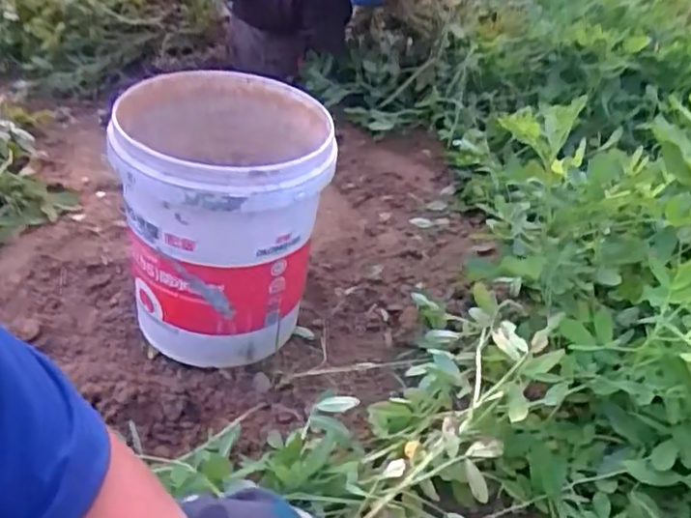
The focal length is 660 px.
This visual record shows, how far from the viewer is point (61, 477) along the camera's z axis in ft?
0.878

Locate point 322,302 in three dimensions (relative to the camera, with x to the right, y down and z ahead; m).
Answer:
(-0.042, 0.078, 1.200)

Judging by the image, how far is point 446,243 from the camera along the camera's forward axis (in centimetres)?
134.1

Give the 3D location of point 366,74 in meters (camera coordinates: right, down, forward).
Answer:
(0.058, -0.505, 1.805)

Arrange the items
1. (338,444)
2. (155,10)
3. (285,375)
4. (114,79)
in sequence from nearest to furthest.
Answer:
(338,444) < (285,375) < (114,79) < (155,10)

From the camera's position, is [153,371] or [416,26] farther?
[416,26]

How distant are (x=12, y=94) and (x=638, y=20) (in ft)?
5.880

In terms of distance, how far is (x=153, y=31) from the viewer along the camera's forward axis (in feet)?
7.355

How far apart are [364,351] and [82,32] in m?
1.443

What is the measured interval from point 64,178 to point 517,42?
3.702 feet

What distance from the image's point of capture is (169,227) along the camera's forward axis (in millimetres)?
893

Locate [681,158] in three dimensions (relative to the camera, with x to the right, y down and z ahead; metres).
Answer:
(0.375, -0.111, 0.732)

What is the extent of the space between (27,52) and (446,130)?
134.4 centimetres

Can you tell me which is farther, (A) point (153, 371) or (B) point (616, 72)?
(B) point (616, 72)

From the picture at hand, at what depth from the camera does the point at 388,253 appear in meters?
1.313

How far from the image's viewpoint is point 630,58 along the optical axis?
137.4 cm

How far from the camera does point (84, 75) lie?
1906 millimetres

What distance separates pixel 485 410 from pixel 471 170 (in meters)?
0.763

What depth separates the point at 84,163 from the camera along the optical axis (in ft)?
5.529

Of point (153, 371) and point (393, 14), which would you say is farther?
point (393, 14)

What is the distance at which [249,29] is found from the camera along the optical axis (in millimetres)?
2456

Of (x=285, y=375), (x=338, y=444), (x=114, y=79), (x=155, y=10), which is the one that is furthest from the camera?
(x=155, y=10)

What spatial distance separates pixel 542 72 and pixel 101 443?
1.479 metres
